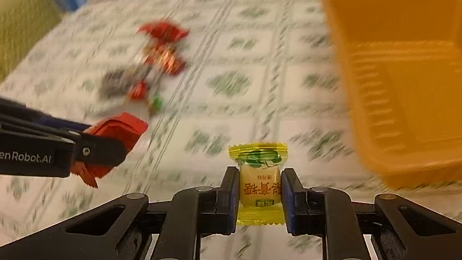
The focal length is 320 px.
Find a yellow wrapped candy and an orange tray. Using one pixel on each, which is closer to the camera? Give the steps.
Yellow wrapped candy: at (260, 180), depth: about 14.1 cm
Orange tray: at (450, 83), depth: about 30.6 cm
Depths: 14.1 < 30.6
Closer: yellow wrapped candy
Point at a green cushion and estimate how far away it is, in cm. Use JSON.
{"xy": [5, 20], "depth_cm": 97.3}
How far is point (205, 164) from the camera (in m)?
0.264
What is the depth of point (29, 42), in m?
1.040
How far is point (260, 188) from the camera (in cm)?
13.9
